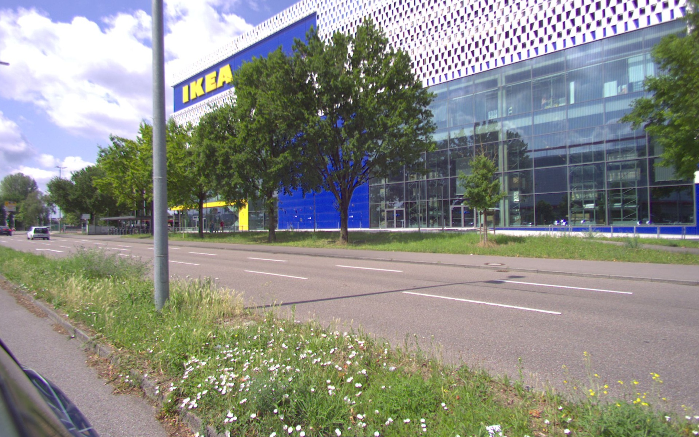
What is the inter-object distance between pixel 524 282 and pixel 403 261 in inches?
263

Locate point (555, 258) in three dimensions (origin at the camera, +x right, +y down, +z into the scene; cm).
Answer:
(889, 170, 1531)

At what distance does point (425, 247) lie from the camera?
20.8 metres

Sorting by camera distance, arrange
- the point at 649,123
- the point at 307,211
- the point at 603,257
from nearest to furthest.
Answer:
the point at 603,257 < the point at 649,123 < the point at 307,211

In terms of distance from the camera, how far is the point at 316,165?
25.8 m

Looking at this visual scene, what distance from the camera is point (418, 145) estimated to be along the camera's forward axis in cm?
2319

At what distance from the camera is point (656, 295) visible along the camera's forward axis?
324 inches

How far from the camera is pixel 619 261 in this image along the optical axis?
13.8 metres

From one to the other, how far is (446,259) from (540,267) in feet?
14.5

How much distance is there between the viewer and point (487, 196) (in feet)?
63.8

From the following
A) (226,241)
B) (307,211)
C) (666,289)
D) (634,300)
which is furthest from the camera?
(307,211)

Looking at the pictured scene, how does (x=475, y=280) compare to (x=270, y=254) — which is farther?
(x=270, y=254)

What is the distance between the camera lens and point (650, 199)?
91.5ft

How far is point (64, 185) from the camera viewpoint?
60.5 m

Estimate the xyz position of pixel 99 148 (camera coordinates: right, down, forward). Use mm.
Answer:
(-30101, -8176, 44641)

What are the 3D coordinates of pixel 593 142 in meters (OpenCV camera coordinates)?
(20.74, -6.04, 30.20)

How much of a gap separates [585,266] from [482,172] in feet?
26.1

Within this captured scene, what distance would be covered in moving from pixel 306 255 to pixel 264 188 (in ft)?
39.5

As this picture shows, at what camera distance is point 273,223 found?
31155 mm

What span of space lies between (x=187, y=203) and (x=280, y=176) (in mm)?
13172

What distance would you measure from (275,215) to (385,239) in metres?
9.44

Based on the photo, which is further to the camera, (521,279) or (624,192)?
(624,192)

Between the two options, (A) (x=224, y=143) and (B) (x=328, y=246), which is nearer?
(B) (x=328, y=246)
